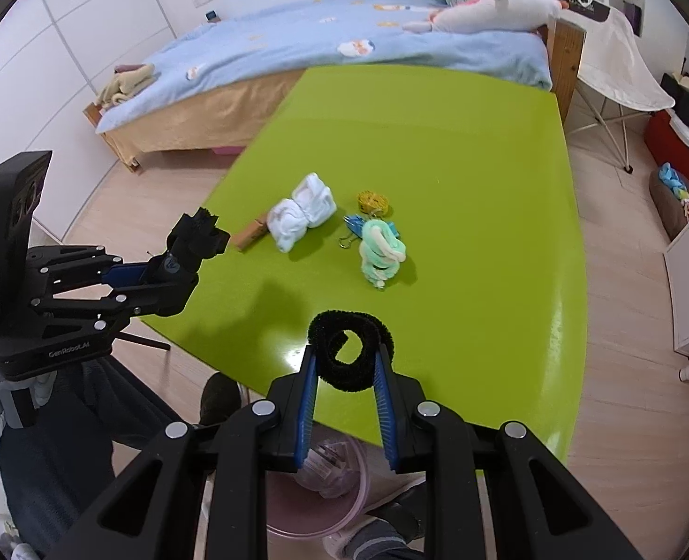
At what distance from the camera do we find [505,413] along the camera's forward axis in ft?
0.56

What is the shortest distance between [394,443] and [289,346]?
0.554 ft

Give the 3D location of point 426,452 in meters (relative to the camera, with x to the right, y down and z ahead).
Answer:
(0.021, 0.045, 0.063)

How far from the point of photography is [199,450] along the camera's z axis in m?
0.06

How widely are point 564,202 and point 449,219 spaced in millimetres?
151

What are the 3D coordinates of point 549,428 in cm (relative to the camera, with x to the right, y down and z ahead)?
(15.7, 11.3, 15.7)

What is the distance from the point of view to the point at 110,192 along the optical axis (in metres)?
1.29

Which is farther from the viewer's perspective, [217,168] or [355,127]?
[217,168]

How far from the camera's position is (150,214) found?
1034 millimetres

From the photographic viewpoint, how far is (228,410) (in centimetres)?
52.7

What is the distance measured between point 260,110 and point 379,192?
2.000 ft

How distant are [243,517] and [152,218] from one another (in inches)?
50.99

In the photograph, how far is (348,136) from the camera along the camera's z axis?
345 millimetres

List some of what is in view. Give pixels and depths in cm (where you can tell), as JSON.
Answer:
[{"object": "mint fuzzy cord", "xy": [382, 253]}, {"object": "bed", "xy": [296, 50], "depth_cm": 51.4}, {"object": "curled black fuzzy strip", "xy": [350, 371], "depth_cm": 12.6}, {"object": "pink bin", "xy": [334, 490], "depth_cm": 44.2}, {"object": "white rolled cloth", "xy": [301, 210], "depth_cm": 24.9}]

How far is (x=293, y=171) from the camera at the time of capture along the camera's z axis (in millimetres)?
330

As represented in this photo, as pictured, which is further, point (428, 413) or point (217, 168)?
point (217, 168)

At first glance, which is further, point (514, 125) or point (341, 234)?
point (514, 125)

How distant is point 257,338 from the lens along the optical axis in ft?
0.77
